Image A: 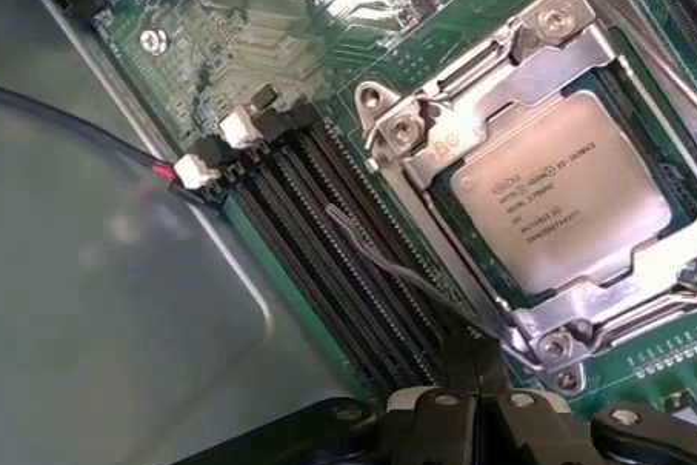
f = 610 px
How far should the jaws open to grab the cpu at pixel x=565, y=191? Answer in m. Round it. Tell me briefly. Just about 0.04 m.
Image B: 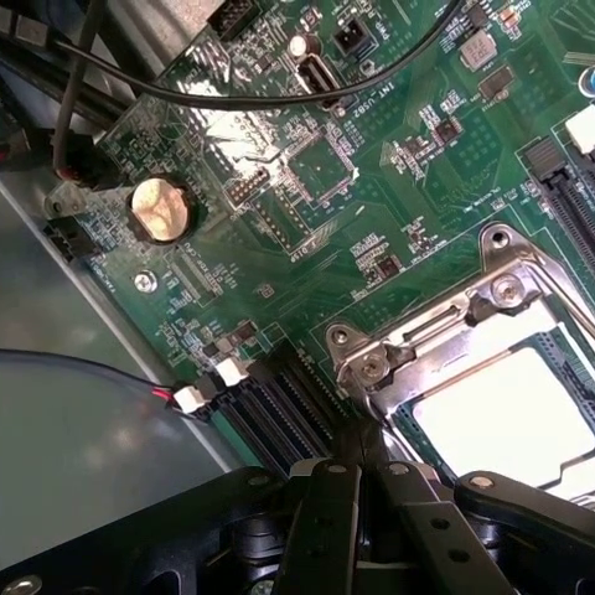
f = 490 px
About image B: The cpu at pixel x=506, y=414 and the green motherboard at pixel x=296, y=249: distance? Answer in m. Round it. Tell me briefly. Just about 0.08 m.
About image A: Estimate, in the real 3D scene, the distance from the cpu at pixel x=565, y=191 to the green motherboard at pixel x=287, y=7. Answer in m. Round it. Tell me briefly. Around 0.09 m.
